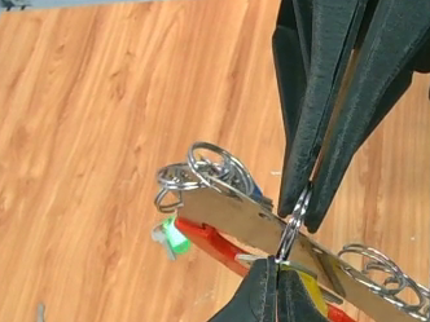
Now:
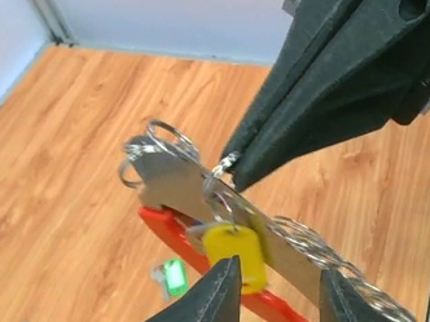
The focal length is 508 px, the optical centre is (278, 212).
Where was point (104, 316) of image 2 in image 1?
[114, 285]
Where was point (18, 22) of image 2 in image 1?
out of view
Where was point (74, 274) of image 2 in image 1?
[77, 249]
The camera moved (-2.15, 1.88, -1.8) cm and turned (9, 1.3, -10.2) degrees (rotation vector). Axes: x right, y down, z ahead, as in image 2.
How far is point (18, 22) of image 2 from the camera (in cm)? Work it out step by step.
Same point in image 1: out of view, so can't triangulate
Estimated depth ≈ 85.7 cm
